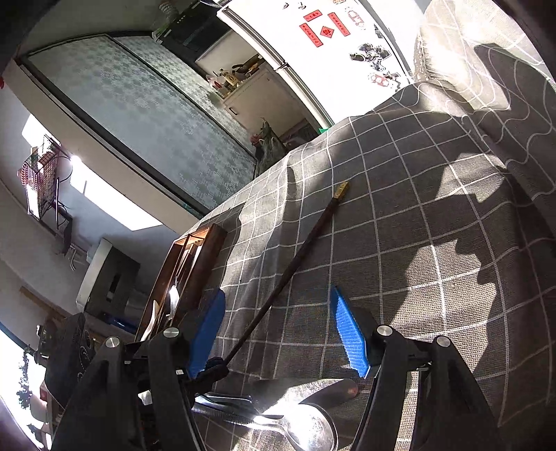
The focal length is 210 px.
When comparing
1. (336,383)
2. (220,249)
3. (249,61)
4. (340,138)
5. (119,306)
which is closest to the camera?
(336,383)

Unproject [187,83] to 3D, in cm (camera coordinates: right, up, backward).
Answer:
(-80.5, 134.9, -144.1)

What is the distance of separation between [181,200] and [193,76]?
1.652 metres

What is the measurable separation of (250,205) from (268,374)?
22.9 cm

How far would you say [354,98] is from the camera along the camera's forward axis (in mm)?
603

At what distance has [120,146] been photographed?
0.694m

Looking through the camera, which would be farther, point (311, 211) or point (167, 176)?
point (167, 176)

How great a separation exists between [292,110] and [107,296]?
6.691 feet

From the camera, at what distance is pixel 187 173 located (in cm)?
101.6

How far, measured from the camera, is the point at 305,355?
13.6 cm

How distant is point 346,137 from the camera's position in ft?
0.793

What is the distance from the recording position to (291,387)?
125 millimetres

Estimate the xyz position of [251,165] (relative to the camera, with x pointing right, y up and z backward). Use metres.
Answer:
(-0.212, 0.555, -1.670)

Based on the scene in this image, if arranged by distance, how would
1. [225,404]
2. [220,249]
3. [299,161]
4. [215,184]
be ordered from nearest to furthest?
[225,404], [299,161], [220,249], [215,184]

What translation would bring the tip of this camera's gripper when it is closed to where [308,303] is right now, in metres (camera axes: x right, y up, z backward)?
(0.023, -0.019, -0.033)

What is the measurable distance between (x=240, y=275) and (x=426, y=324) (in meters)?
0.200

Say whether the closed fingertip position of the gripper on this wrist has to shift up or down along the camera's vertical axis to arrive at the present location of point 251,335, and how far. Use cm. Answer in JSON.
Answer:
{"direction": "down", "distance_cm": 5.8}

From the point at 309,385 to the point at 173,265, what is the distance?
1.238ft

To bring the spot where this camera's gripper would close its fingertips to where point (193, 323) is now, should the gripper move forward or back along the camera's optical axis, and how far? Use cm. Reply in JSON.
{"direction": "back", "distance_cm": 4.6}

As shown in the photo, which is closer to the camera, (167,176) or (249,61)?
(167,176)

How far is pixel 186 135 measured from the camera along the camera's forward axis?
1.142 m

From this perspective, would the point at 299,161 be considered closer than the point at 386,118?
No

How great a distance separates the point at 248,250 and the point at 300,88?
620 mm

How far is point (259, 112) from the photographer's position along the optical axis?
178.7 cm

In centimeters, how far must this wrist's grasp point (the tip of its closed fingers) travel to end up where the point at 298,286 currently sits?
5.4

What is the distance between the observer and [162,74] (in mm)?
1168

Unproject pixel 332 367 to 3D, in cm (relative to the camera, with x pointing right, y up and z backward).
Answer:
(3.6, -8.9, -11.8)
